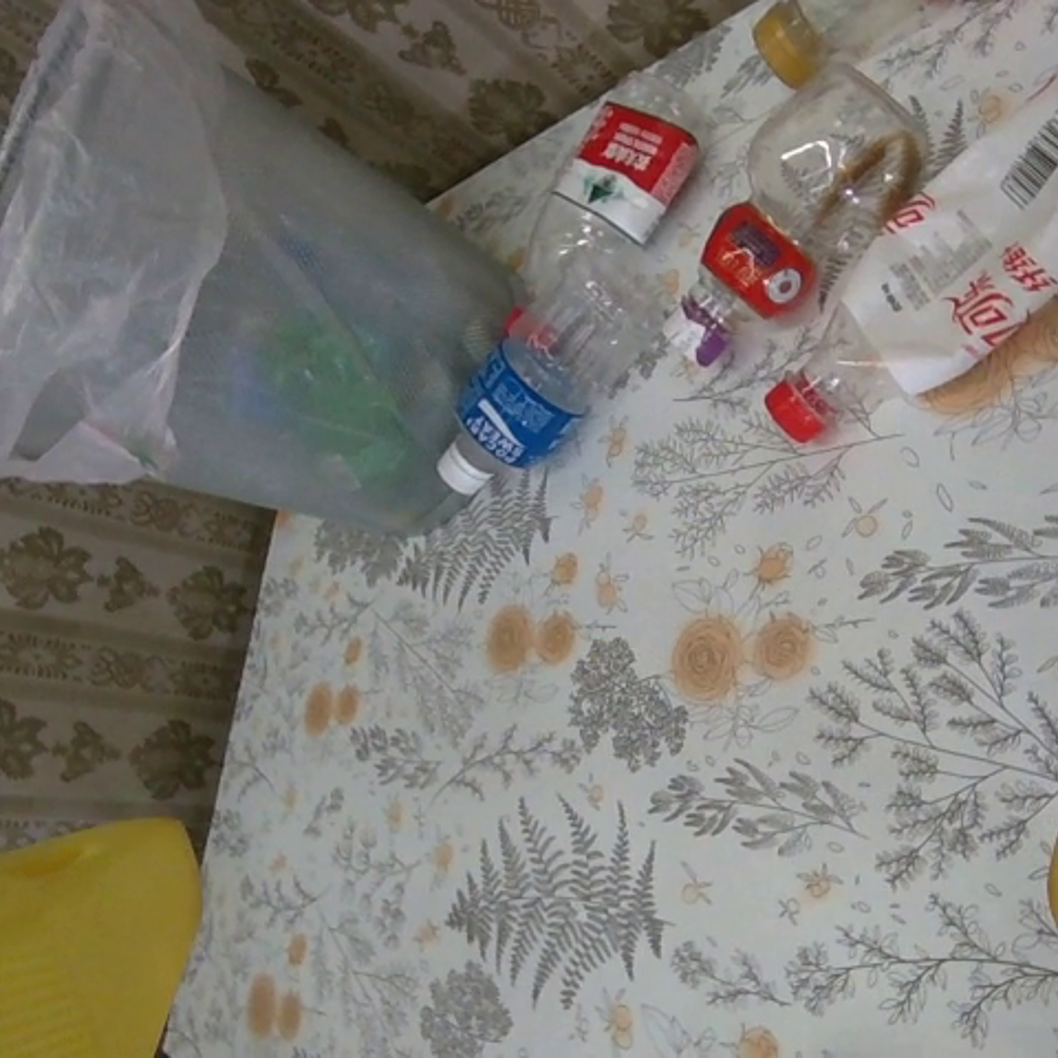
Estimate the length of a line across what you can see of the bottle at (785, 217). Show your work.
Physical size ≈ 14.3 cm
Edges: (670, 348), (891, 99)
Apparent size = √((891 - 670)² + (348 - 99)²) = 333 px
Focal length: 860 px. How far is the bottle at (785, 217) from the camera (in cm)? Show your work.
Depth = focal length × physical size / apparent size = 860 × 14.3 / 333 = 36.9 cm
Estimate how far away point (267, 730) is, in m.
0.68
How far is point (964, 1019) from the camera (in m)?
0.29
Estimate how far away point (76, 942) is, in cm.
7.4
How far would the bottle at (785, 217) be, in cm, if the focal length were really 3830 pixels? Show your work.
Depth = focal length × physical size / apparent size = 3830 × 14.3 / 333 = 164.5 cm
